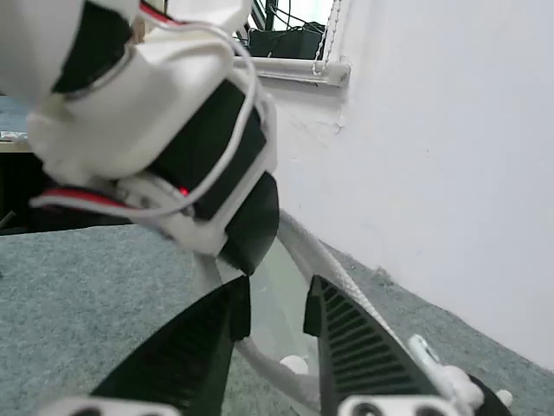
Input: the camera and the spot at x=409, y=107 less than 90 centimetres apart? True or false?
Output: True
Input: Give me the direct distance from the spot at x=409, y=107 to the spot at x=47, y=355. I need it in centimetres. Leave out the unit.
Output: 49.9
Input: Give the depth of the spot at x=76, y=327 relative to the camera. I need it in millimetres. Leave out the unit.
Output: 373
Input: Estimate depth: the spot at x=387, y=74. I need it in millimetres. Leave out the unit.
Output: 549
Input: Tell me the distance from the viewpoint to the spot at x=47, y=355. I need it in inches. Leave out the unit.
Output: 13.3
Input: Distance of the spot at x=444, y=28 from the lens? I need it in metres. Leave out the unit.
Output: 0.477
